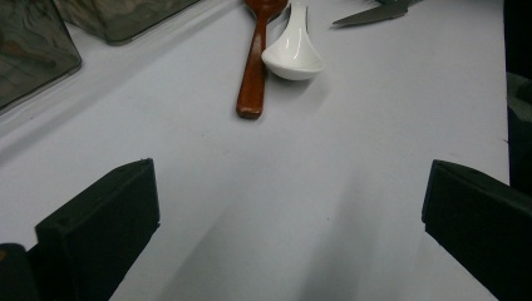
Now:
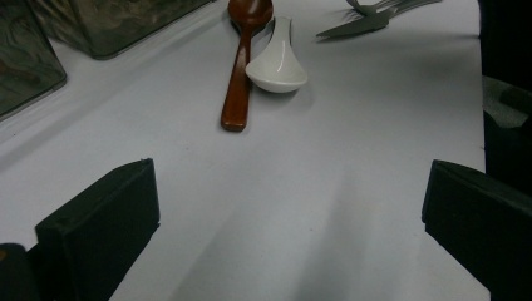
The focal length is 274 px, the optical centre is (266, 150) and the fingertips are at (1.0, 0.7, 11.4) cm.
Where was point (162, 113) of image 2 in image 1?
[176, 99]
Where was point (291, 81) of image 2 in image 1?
[307, 68]
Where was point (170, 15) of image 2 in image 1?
[184, 1]
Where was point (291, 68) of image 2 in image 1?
[308, 55]
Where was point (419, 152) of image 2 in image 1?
[438, 144]
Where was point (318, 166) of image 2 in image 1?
[334, 156]
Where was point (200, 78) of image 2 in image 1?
[214, 65]
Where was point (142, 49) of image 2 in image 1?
[156, 35]
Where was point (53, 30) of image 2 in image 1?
[68, 14]
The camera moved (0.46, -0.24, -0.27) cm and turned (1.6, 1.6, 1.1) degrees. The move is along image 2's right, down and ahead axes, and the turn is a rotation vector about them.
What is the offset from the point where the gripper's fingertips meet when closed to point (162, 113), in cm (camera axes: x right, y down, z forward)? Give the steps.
In image 1: (176, 99)
Lens distortion: small
Without the rotation = (176, 99) rotated by (-1.6, -1.6, -1.1) degrees = (167, 108)
Parallax in x = 167 - 162 = 5 px, too small to triangulate
Depth by eye ≈ 17.2 cm
Right of the camera = (x - centre x) * depth / focal length = (162 - 266) * 17.2 / 274 = -6.5 cm
Down from the camera = (y - centre y) * depth / focal length = (113 - 150) * 17.2 / 274 = -2.3 cm
Offset = (right, down, depth) - fingertips = (-6.5, -2.3, 17.2) - (1.0, 0.7, 11.4) = (-7.5, -3.0, 5.8) cm
Between the fingers? no
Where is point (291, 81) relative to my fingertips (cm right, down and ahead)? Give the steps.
In image 1: (307, 68)
Lens distortion: small
Without the rotation = (307, 68) rotated by (-1.6, -1.6, -1.1) degrees = (297, 76)
Parallax in x = 297 - 291 = 6 px, too small to triangulate
Depth by eye ≈ 18.5 cm
Right of the camera = (x - centre x) * depth / focal length = (291 - 266) * 18.5 / 274 = 1.7 cm
Down from the camera = (y - centre y) * depth / focal length = (81 - 150) * 18.5 / 274 = -4.7 cm
Offset = (right, down, depth) - fingertips = (1.7, -4.7, 18.5) - (1.0, 0.7, 11.4) = (0.7, -5.4, 7.1) cm
Between the fingers? no
